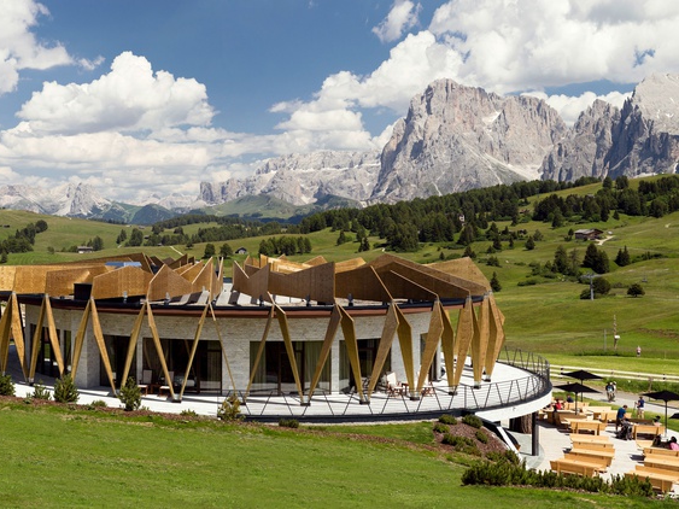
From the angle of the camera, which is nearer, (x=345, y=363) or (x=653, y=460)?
(x=653, y=460)

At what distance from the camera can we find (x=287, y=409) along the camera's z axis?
3746 cm

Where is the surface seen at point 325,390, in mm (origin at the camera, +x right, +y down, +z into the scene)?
(-867, 7816, 41915)

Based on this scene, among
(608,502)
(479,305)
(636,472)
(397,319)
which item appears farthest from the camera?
(479,305)

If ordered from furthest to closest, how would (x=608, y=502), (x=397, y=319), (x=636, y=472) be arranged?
(x=397, y=319) → (x=636, y=472) → (x=608, y=502)

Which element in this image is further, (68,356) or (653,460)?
(68,356)

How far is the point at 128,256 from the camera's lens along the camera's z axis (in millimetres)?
63649

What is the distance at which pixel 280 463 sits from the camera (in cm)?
2446

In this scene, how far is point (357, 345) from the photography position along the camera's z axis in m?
42.7

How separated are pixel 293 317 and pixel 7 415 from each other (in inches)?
670

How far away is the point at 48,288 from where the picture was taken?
4411 centimetres

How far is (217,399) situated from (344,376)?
7651mm

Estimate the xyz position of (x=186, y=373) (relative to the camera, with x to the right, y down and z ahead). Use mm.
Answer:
(-8399, 6523, 39309)

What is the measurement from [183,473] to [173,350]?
20.5m

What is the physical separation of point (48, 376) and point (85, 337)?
607 cm

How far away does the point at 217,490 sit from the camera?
64.7 ft

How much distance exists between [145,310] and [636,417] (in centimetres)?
3268

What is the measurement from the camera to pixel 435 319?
42544mm

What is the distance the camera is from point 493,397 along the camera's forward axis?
42.6 meters

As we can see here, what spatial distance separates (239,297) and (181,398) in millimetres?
15453

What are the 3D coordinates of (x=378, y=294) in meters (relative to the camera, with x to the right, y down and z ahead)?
(2.33, 2.51, 45.20)

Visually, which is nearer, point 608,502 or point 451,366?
point 608,502

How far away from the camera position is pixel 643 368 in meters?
77.5
